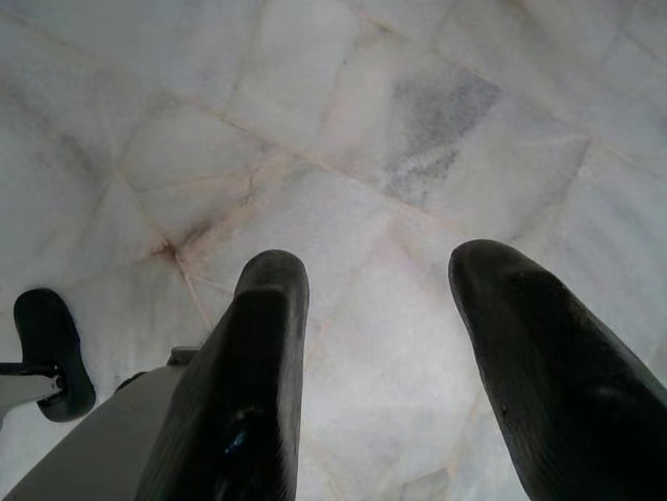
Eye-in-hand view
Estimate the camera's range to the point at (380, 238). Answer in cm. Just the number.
67.2
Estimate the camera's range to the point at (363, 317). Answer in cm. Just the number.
66.8
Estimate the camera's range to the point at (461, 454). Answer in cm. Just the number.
67.7
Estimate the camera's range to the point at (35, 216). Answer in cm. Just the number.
61.6
